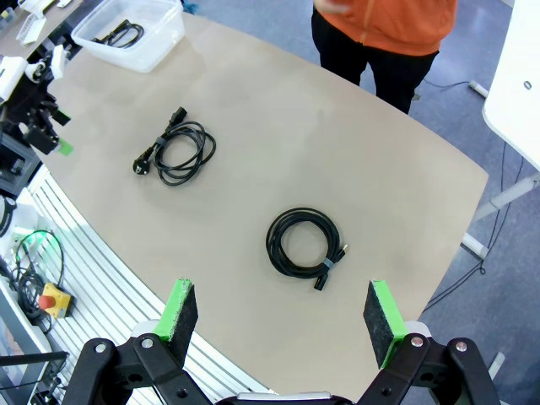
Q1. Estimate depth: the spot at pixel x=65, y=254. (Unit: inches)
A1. 29.6 inches.

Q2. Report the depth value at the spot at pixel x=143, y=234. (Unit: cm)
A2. It's roughly 58.1 centimetres from the lens.

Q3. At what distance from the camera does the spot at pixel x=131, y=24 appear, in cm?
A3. About 74.0 centimetres.

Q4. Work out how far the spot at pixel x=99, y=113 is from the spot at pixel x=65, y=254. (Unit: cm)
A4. Approximately 41.8 centimetres.

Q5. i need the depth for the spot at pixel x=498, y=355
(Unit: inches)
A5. The camera is 44.1 inches from the spot at pixel x=498, y=355.

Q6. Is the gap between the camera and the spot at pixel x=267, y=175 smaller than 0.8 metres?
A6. yes

